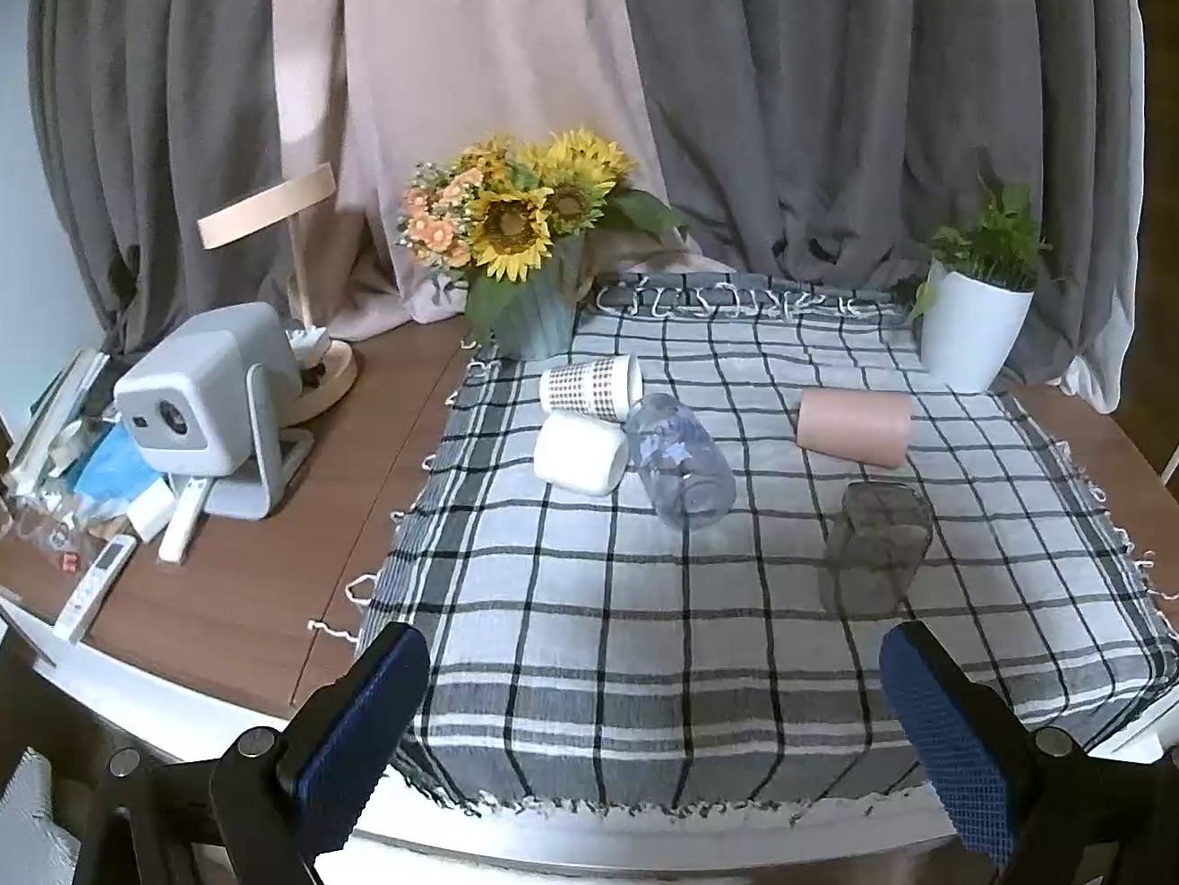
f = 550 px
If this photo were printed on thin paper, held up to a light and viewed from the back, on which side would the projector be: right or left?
Right.
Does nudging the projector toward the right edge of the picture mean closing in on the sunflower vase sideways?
Yes.
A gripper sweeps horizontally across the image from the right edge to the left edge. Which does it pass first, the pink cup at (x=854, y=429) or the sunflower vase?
The pink cup.
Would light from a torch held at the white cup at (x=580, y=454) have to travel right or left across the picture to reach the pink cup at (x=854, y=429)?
Right.
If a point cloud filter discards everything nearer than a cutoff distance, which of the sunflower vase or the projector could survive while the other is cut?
The sunflower vase.
